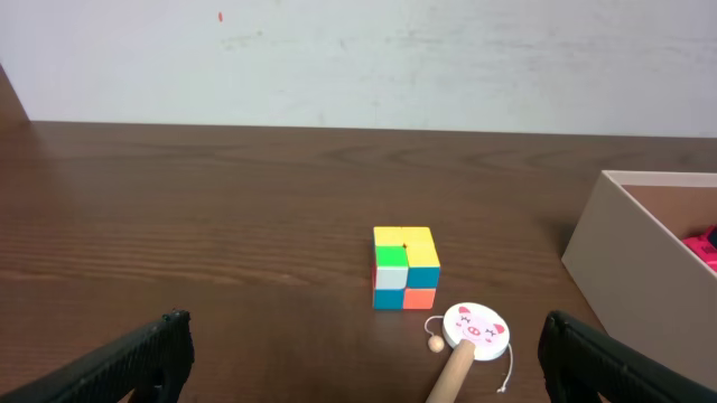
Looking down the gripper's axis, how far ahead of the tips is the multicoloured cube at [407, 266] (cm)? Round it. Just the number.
16
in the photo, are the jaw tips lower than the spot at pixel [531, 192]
yes
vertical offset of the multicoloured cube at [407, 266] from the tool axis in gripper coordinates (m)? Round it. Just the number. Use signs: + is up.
-0.09
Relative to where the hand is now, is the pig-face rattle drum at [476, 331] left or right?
right
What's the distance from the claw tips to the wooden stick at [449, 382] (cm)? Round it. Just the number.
18
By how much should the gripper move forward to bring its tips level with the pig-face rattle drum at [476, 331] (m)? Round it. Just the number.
0.13
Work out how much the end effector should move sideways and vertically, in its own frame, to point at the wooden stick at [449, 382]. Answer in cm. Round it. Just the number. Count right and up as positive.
[6, -14]
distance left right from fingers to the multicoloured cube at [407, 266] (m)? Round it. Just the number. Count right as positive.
0.03
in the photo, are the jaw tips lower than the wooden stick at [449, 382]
no
